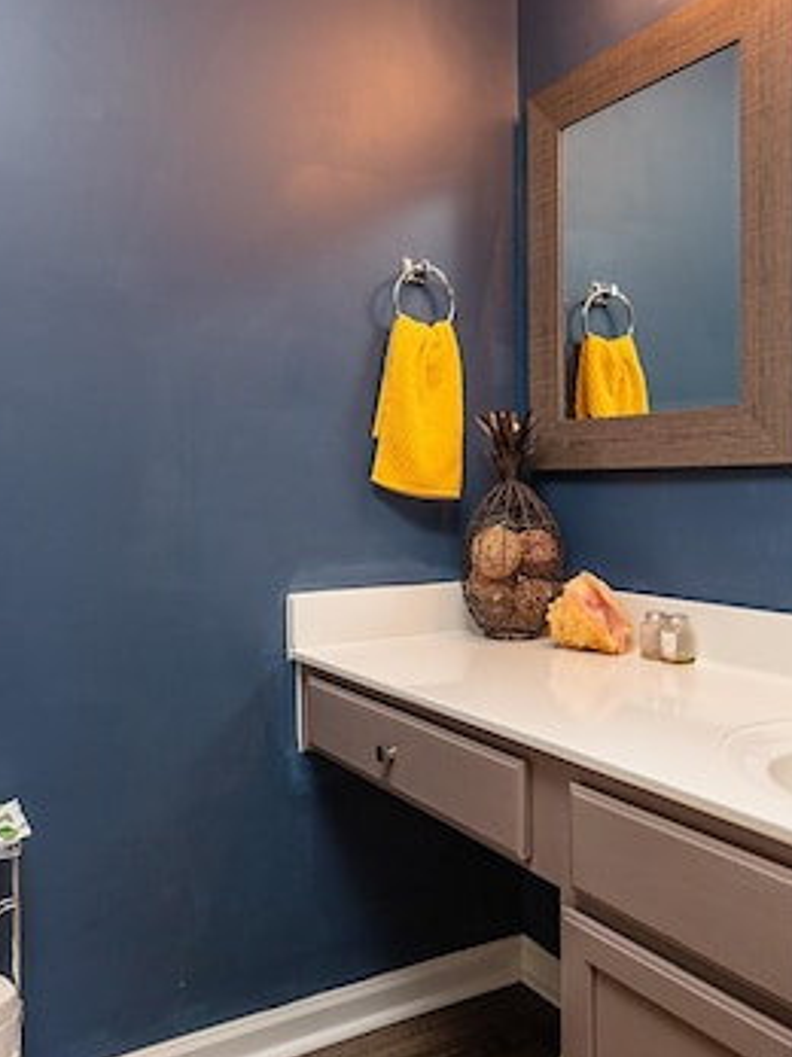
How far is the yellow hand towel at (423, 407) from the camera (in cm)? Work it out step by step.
Edge pixels: (419, 319), (413, 499)
Actual span ≈ 37.4 cm
Span in pixels = √((419 - 413)² + (499 - 319)²) = 180 px
Focal length ≈ 900 px
Depth = focal length · actual span / span in pixels = 900 · 37.4 / 180 = 187.0 cm
